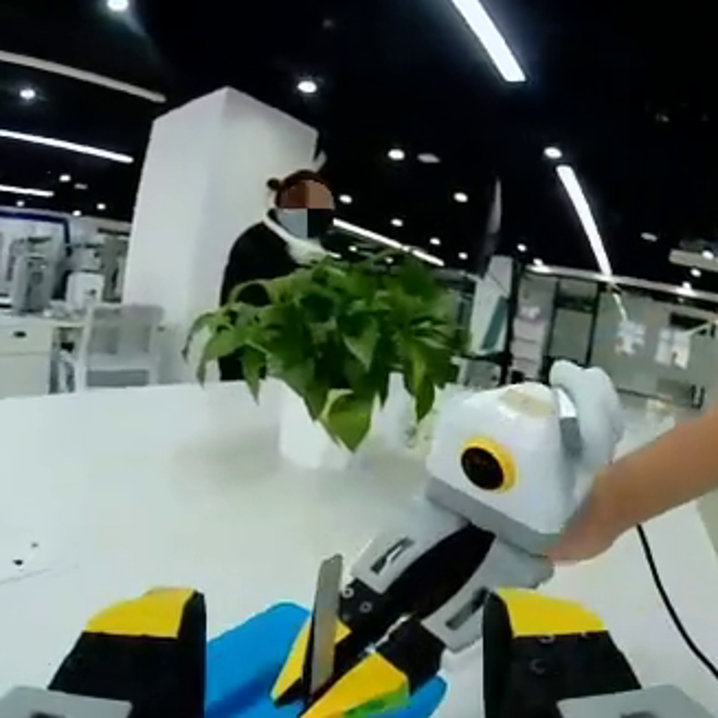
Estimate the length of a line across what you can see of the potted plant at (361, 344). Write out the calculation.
Actual size ≈ 34.6 cm
Endpoints: (246, 283), (442, 387)
Size in the image = √((442 − 246)² + (387 − 283)²) = 222 px
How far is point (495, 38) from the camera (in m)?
1.832
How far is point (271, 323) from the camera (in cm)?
62.3
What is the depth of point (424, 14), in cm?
218.7
